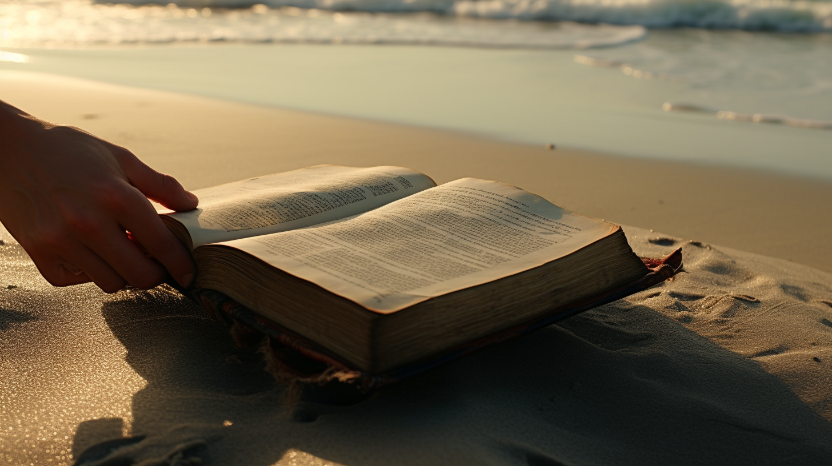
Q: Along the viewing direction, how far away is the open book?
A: approx. 62.2 cm
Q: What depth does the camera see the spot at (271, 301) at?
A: approx. 61.1 cm
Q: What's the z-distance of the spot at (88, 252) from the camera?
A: approx. 64.2 cm
